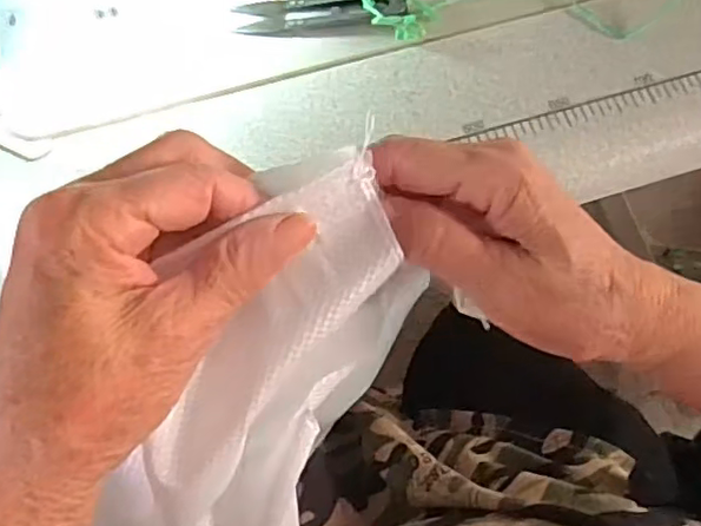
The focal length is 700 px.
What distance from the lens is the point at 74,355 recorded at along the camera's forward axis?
0.657 ft

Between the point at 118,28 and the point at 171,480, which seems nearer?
the point at 171,480

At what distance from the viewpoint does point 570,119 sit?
36.3 cm

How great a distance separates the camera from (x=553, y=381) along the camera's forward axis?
524 millimetres

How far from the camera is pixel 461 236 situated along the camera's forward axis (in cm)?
23.6

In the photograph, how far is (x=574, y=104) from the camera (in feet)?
1.200

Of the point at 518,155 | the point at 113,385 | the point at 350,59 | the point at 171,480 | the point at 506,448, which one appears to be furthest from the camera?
the point at 506,448

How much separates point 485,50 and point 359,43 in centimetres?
7.0

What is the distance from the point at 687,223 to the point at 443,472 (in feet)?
2.418

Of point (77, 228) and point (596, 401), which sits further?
point (596, 401)

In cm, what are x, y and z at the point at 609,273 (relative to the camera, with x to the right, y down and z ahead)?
(9.4, 0.4, 24.0)

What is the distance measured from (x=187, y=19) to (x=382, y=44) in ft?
0.372

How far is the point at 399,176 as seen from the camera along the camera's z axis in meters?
0.238

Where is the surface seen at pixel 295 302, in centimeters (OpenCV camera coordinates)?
(-1.7, 1.3, 24.0)

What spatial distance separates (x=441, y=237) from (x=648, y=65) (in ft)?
0.703

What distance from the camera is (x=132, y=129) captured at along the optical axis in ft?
1.278

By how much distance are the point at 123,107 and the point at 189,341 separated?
225 mm

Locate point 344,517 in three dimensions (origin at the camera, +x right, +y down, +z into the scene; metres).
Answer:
(-0.001, 0.171, 0.475)

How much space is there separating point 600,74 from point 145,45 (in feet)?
0.833

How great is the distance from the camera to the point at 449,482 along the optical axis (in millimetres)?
435

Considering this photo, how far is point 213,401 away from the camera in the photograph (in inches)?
9.88

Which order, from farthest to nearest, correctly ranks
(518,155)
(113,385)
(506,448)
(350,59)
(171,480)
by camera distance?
1. (506,448)
2. (350,59)
3. (171,480)
4. (518,155)
5. (113,385)

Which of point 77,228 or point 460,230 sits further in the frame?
point 460,230
